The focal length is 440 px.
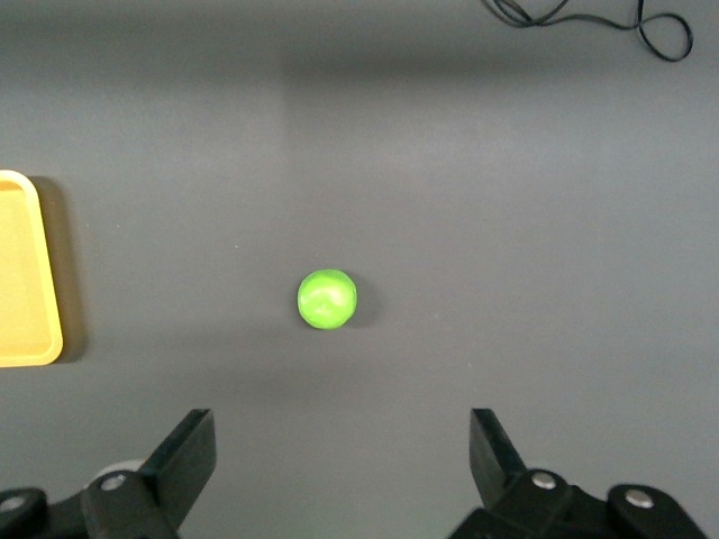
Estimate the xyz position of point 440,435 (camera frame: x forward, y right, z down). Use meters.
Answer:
(0.646, 0.117, 0.244)

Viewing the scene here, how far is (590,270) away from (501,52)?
1.041 feet

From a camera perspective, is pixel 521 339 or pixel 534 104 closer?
pixel 534 104

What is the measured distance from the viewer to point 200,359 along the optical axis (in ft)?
2.07

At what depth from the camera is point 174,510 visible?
0.403 feet

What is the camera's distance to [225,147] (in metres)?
0.58

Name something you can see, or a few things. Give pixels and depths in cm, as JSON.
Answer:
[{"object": "apple", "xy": [327, 300], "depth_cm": 54.3}]

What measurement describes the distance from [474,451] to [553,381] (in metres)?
0.55

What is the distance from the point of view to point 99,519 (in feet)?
0.30

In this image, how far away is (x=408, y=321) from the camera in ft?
2.03

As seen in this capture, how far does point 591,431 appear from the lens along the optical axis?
0.64m

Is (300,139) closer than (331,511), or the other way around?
(300,139)

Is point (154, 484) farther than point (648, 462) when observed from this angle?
No

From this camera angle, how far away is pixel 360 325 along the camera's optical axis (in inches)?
24.39

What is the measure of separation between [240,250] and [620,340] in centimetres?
55.4

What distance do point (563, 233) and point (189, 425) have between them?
574 millimetres

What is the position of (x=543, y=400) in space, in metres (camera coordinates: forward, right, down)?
(0.635, 0.265, 0.190)

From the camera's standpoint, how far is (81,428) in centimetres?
65.0
